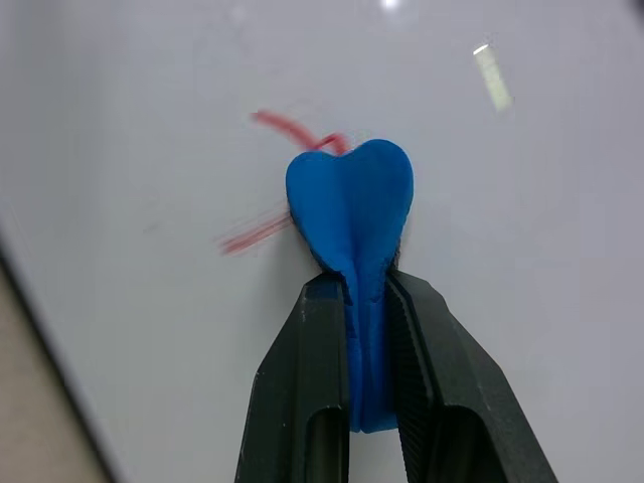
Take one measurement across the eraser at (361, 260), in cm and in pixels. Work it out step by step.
Real size ~ 6.8 cm
Endpoints: (344, 153), (390, 428)
Size in pixels = sqrt((390 - 344)**2 + (428 - 153)**2) = 279 px
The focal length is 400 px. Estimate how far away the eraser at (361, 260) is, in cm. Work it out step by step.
Depth = focal length * real size / size in pixels = 400 * 6.8 / 279 = 9.7 cm
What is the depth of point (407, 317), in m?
0.07
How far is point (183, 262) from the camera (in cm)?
12.0
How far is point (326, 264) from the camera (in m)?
0.09
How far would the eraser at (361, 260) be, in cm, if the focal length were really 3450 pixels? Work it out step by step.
Depth = focal length * real size / size in pixels = 3450 * 6.8 / 279 = 84.1 cm
